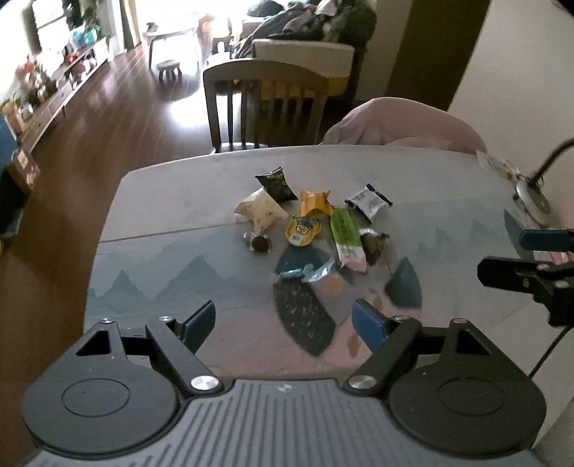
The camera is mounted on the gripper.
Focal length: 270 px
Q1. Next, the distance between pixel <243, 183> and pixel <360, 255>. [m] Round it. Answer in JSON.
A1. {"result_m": 0.26}

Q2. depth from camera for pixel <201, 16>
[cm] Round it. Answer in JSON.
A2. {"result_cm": 262}

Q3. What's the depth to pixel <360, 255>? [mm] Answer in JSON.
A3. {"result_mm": 417}

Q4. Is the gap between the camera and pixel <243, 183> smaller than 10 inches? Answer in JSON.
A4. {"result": false}

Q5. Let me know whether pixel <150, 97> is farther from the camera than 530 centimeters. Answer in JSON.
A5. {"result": false}

